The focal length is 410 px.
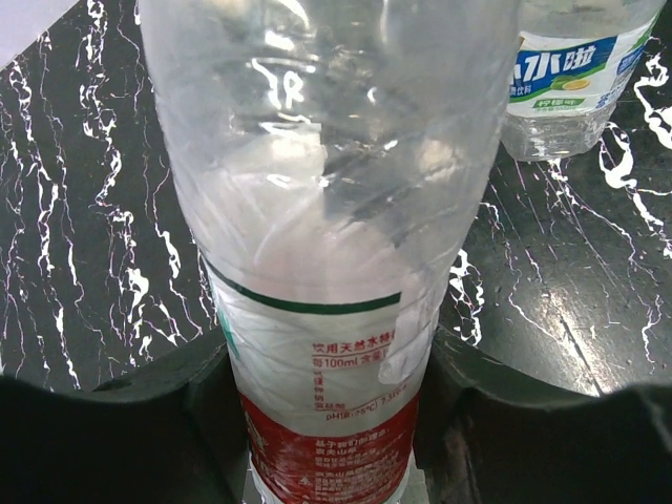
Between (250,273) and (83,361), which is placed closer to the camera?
(250,273)

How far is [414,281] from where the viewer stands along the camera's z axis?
6.7 centimetres

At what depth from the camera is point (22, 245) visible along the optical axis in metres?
0.516

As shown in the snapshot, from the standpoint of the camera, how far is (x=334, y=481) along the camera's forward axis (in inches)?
3.56

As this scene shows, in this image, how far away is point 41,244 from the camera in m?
0.502

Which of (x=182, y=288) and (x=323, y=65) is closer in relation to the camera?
(x=323, y=65)

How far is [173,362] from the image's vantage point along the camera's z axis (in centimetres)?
8.8

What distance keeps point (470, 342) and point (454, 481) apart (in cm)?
22.9

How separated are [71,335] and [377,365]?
498mm

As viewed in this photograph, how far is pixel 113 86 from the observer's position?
0.491 m

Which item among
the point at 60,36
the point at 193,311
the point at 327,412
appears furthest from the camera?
the point at 60,36

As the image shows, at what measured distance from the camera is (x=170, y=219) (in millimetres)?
426

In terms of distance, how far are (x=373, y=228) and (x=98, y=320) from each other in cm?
47.6

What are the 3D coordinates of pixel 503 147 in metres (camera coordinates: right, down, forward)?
(0.126, -0.082, 0.310)

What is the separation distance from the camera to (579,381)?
270 millimetres

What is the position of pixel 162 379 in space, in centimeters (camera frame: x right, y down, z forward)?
(-3.3, 2.3, 7.7)

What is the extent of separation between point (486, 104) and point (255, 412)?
0.076 metres

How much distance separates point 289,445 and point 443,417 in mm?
35

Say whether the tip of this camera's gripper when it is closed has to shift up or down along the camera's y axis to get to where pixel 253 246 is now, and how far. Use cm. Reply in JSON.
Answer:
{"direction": "up", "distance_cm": 2.1}

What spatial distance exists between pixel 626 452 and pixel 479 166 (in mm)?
43

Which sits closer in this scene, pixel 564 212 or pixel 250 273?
pixel 250 273

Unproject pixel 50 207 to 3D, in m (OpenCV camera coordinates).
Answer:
(-0.357, -0.060, 0.505)

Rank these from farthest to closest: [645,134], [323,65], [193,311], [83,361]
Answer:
[83,361]
[193,311]
[645,134]
[323,65]

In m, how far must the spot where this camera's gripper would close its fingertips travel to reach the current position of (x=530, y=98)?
0.155

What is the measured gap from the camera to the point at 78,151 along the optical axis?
0.500m

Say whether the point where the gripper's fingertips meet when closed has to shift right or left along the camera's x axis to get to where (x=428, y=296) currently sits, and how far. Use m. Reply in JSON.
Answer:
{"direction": "right", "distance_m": 0.018}

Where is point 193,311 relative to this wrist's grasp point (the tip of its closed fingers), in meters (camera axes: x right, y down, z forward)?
(-0.138, 0.035, 0.249)
